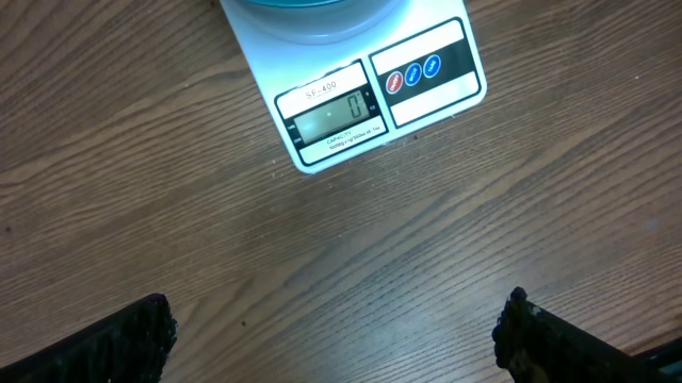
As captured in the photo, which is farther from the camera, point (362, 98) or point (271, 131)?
point (271, 131)

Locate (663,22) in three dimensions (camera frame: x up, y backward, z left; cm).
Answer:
(12.7, -25.6, -23.9)

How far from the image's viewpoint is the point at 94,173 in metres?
0.28

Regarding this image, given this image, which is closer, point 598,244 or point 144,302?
point 144,302

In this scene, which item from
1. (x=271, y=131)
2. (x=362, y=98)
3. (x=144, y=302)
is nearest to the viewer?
(x=144, y=302)

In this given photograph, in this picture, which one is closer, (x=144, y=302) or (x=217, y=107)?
(x=144, y=302)

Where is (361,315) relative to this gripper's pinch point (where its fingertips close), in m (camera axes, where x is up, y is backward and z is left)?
(-0.072, -0.200, -0.018)

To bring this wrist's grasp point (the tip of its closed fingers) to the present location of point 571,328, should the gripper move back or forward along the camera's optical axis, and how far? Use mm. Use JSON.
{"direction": "back", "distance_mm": 21}

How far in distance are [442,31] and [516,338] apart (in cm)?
21.2

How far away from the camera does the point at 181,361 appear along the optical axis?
0.30m

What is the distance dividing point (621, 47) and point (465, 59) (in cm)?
12.7

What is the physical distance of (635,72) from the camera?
0.26m

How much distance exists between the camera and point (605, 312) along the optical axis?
0.29 meters

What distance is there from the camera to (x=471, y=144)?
0.27 m

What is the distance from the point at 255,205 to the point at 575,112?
0.863 feet

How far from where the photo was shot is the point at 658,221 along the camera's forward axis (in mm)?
282

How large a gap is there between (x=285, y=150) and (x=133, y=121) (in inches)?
4.73

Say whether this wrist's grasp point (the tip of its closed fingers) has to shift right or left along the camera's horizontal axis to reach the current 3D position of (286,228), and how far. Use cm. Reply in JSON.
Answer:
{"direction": "left", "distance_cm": 4.5}

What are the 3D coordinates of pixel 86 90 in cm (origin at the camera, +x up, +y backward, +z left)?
(7.8, -26.4, 19.7)

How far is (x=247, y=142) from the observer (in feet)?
0.89

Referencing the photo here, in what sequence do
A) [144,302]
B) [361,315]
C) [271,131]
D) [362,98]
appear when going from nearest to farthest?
[144,302] → [362,98] → [271,131] → [361,315]

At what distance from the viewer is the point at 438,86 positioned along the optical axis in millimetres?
248

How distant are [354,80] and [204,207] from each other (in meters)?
0.15

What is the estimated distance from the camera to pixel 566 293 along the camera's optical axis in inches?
11.50

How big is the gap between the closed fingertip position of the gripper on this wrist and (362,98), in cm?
18.3

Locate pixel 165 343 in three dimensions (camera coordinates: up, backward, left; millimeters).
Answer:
(-41, -93, 48)

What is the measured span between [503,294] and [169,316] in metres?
0.27
